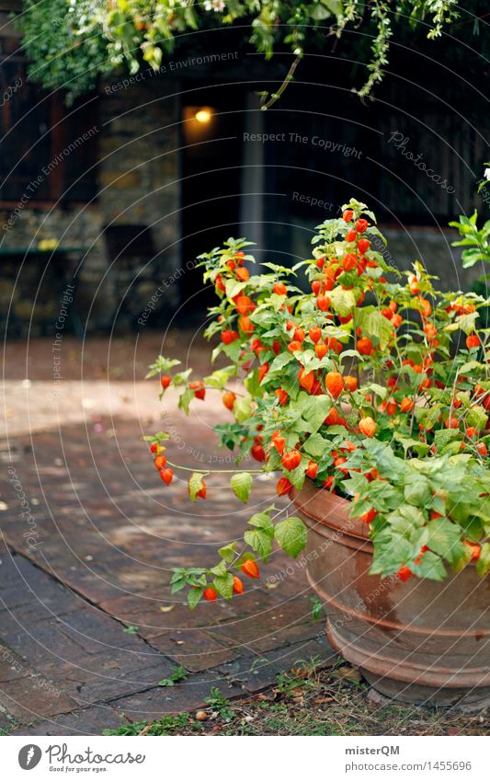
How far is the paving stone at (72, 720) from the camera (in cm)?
245.3
